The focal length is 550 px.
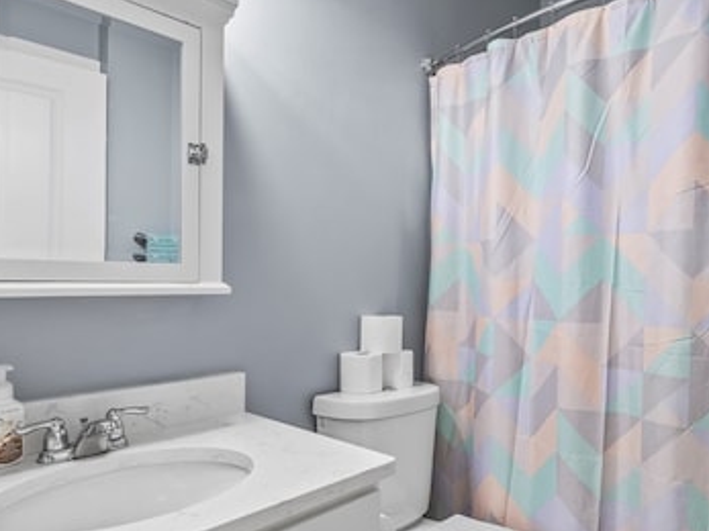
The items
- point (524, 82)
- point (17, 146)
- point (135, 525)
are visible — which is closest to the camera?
point (135, 525)

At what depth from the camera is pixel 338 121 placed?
161 centimetres

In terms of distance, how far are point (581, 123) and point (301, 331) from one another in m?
0.95

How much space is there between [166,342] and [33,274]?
11.9 inches

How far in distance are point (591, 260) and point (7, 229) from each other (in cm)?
129

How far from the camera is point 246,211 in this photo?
1.41 metres

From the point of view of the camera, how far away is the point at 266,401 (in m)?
1.43

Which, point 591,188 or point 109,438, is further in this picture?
point 591,188

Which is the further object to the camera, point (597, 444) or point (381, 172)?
point (381, 172)

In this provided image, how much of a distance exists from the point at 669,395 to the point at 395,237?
3.03 feet

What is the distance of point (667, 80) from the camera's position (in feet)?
4.13

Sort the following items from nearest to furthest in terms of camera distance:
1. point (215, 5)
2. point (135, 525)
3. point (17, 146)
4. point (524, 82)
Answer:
point (135, 525), point (17, 146), point (215, 5), point (524, 82)

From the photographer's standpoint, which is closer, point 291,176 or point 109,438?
point 109,438

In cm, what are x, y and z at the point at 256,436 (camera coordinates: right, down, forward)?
(-20, 36, 117)

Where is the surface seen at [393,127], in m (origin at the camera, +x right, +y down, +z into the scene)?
(0.14, -0.45, 1.78)

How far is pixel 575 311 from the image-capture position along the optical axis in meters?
1.41

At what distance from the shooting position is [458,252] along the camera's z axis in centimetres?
176

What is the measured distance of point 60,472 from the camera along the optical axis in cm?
99

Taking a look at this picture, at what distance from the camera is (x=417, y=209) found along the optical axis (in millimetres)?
1859

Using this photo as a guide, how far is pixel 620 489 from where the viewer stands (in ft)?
4.24

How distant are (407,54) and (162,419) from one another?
1.34m

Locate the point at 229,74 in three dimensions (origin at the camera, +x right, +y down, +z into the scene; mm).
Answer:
(-292, -460, 1379)

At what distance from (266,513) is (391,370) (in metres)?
0.84
